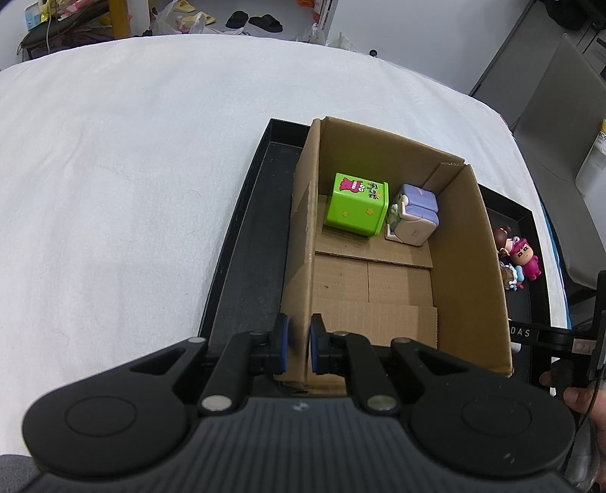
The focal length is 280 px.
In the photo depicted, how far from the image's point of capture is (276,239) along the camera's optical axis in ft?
0.876

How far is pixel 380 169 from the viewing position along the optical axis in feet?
0.831

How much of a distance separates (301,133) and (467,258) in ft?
0.730

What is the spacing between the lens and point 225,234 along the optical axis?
26.1 centimetres

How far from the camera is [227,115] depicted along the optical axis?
1.088ft

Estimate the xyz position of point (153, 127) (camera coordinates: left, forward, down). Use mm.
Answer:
(191, 304, -165)

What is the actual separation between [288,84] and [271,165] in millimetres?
185

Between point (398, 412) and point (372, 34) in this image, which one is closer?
point (398, 412)

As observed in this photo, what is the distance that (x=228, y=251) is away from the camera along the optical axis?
0.245 meters

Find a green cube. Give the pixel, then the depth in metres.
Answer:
[356, 209], 0.239 metres

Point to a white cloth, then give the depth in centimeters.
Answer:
(113,171), 26.7 centimeters

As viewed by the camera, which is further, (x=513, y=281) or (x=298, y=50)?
(x=298, y=50)

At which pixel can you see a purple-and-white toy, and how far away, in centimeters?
[414, 214], 25.0 centimeters

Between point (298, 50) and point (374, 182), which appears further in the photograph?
point (298, 50)

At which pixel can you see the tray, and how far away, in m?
[242, 266], 0.250 m

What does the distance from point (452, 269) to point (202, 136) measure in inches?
12.35

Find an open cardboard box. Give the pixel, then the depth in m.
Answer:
(466, 266), 0.218 m

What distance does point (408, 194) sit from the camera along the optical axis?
25.9cm

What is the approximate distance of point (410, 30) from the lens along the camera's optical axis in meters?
1.004

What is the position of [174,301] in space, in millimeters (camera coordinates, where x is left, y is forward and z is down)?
(110, 226, 41)

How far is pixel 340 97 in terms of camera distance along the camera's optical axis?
39.2 cm

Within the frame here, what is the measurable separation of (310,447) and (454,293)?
0.230 metres
